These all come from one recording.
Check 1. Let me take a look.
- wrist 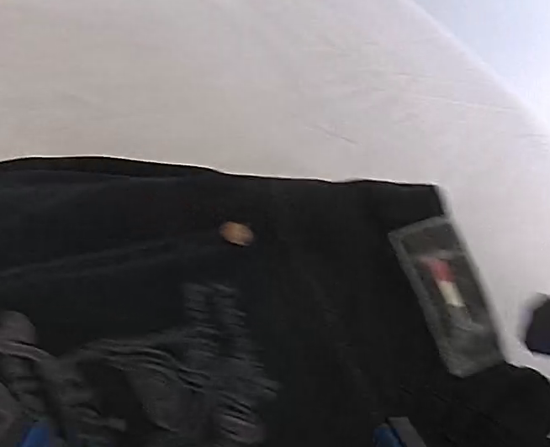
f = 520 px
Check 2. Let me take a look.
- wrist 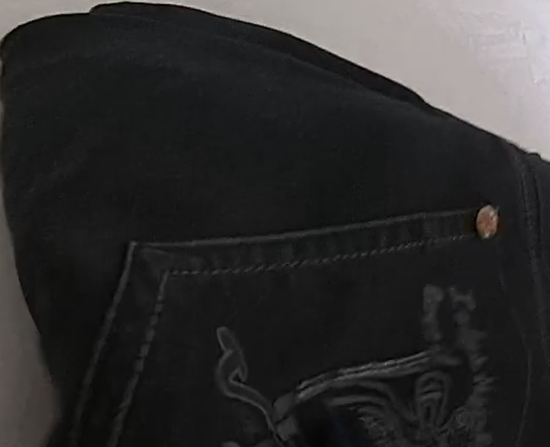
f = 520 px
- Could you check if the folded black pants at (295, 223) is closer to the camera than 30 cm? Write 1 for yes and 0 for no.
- 1
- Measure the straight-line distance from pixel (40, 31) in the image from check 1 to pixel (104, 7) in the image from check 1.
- 7.9 cm.
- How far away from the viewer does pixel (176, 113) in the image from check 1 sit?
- 38.4 cm.
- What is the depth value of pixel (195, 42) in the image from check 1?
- 46.1 cm.
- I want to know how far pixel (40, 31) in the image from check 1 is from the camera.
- 41.4 cm.
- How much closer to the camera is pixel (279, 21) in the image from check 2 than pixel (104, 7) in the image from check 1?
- 23.5 cm.
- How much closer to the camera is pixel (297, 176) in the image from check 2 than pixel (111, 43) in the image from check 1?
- 28.6 cm.
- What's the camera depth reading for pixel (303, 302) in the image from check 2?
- 12.5 cm.
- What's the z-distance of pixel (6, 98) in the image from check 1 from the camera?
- 34.6 cm.
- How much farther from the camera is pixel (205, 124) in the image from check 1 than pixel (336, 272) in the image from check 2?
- 25.1 cm.
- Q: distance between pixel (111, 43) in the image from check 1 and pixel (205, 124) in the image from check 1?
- 13.4 cm.
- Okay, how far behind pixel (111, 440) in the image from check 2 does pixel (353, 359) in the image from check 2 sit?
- 3.4 cm.
